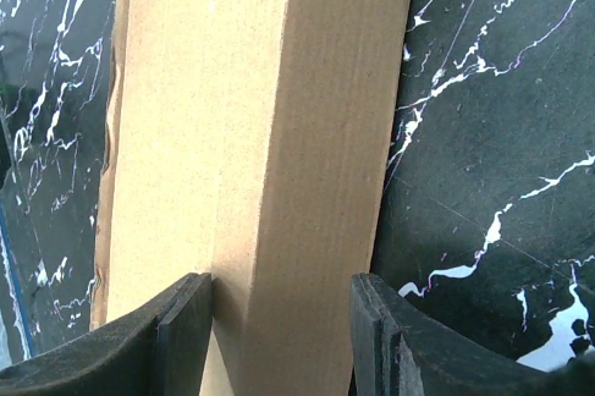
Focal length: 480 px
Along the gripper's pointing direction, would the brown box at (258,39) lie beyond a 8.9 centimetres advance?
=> Nope
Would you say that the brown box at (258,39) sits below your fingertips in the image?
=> Nope
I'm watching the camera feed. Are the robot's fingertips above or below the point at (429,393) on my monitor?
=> Above
